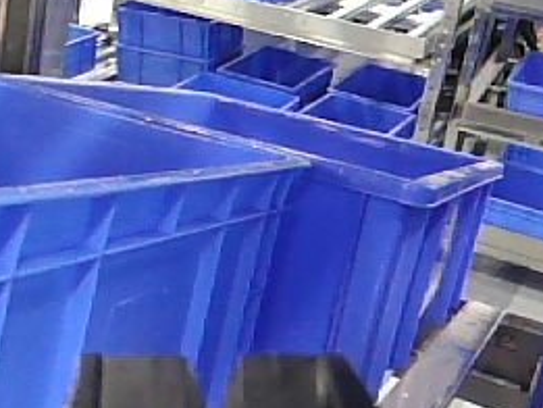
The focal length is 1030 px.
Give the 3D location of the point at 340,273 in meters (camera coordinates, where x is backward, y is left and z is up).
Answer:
(-0.660, -0.043, -0.044)

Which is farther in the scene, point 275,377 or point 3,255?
point 3,255

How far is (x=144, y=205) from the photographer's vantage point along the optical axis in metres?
0.42

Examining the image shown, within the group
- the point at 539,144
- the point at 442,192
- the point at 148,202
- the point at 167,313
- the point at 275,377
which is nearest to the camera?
the point at 275,377

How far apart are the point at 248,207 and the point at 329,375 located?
0.45 meters

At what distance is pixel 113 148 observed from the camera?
0.66 meters

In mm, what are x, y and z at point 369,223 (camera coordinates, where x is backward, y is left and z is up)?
(-654, -61, -12)

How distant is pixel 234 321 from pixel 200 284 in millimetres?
76

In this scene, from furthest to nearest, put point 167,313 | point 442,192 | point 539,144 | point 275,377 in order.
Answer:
1. point 539,144
2. point 442,192
3. point 167,313
4. point 275,377

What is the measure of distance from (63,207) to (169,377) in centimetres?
25.6

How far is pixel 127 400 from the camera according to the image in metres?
0.10

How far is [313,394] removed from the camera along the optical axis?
0.11 meters

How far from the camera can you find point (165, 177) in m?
0.43

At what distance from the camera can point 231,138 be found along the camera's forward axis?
25.59 inches

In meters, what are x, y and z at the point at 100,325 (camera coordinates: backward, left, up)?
(-0.423, 0.070, -0.050)

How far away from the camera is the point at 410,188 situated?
63.9cm

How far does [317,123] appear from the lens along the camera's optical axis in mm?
1011

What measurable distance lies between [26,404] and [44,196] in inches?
3.55

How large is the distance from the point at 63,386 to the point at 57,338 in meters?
0.03

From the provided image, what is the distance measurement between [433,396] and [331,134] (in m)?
0.36

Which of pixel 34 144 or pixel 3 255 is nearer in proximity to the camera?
pixel 3 255

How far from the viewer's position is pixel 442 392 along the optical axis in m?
0.72

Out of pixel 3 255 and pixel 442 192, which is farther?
pixel 442 192
